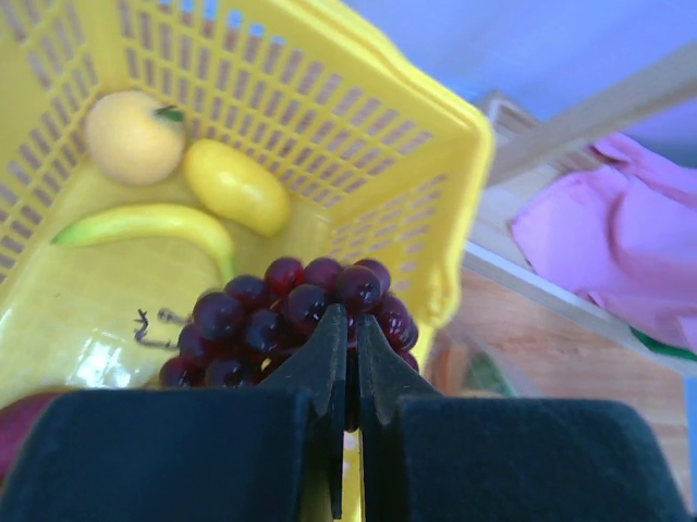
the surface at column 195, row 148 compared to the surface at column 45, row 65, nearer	the surface at column 45, row 65
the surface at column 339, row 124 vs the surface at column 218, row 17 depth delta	7 cm
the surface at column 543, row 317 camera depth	62 cm
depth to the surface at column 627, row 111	37 cm
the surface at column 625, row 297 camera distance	58 cm
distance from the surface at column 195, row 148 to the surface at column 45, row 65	13 cm
